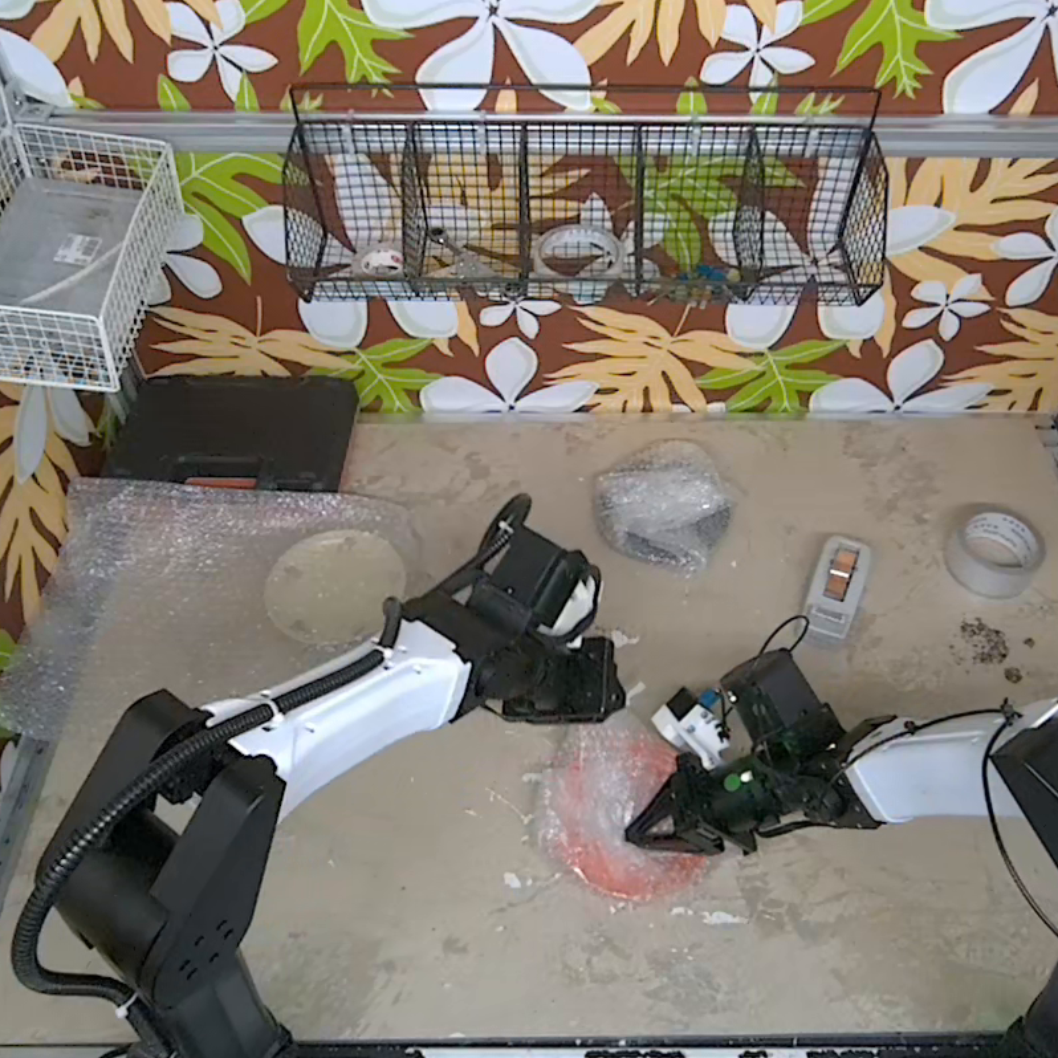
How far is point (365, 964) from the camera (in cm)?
83.0
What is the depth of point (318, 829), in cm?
89.9
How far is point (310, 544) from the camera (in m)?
1.083
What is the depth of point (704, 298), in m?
0.951
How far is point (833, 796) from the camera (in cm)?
71.8
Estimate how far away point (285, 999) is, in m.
0.814
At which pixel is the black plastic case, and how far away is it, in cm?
(261, 431), 121.0 cm
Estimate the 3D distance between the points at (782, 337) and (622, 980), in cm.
73.7
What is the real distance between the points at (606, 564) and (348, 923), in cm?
45.1
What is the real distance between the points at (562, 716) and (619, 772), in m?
0.129
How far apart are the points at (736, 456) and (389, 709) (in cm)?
73.0
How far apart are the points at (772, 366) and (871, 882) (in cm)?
61.9
